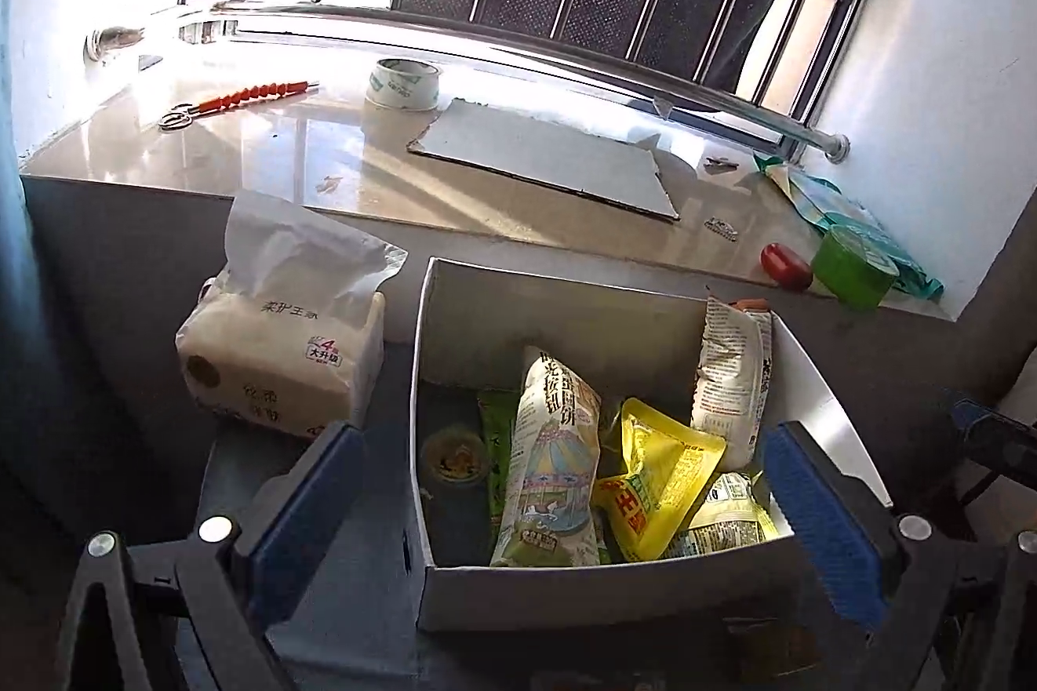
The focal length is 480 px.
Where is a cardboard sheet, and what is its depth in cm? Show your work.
Position in the image: (547, 154)
Edge pixels: (431, 123), (662, 186)
Span in the image = sqrt((662 - 431)^2 + (186 - 123)^2) = 239 px
Real span: about 27.7 cm
Distance = focal length * real span / span in the image = 480 * 27.7 / 239 = 55.6 cm
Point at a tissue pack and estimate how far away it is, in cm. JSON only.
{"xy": [288, 347], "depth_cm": 26.2}
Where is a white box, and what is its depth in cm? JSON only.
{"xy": [578, 598], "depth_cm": 19.7}
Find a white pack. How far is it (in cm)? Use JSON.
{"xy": [735, 370], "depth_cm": 34.4}
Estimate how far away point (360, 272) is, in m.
0.310
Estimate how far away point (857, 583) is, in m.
0.060
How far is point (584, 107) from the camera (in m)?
0.761
